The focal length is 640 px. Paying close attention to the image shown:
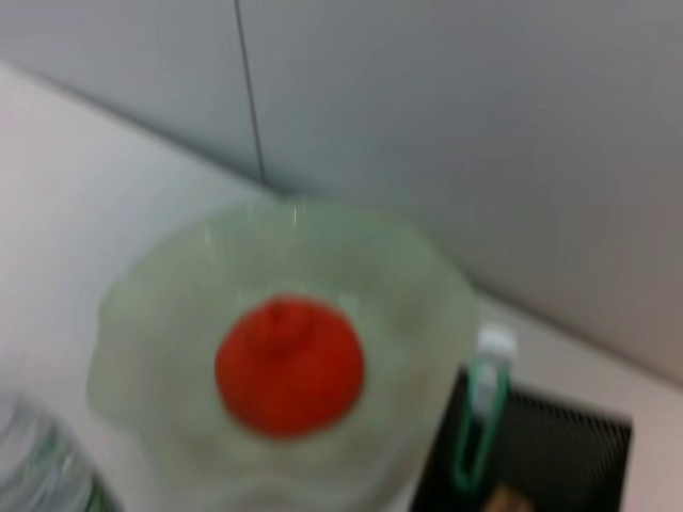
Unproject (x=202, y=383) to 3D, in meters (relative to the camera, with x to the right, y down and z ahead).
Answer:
(-0.087, 0.075, 0.386)

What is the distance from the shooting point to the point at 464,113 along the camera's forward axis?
386mm

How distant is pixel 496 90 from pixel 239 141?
0.252 m

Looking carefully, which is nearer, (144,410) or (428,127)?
(144,410)

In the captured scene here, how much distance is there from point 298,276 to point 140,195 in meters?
0.163

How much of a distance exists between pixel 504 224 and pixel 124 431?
263mm

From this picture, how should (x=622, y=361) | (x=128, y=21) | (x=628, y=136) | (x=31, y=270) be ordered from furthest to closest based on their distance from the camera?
(x=128, y=21)
(x=31, y=270)
(x=622, y=361)
(x=628, y=136)

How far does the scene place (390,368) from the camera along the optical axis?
39.0 centimetres

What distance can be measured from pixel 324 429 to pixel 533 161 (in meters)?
0.194

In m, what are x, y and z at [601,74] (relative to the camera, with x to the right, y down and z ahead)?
(0.123, -0.090, 0.319)

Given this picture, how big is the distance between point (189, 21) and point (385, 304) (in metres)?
0.261

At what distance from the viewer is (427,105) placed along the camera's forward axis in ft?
1.308

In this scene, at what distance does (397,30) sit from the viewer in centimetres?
37.8

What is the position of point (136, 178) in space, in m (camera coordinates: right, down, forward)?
(-0.174, -0.065, 0.532)

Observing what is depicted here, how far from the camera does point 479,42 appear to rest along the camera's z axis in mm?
350

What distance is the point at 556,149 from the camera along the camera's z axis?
14.17 inches

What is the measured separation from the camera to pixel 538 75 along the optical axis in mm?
341

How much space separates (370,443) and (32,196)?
1.126 ft

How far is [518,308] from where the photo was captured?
435 mm

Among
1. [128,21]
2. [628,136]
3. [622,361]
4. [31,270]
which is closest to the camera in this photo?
[628,136]

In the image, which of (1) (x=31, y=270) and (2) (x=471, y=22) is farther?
(1) (x=31, y=270)

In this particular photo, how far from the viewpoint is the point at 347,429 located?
0.367 metres

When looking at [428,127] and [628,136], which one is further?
[428,127]
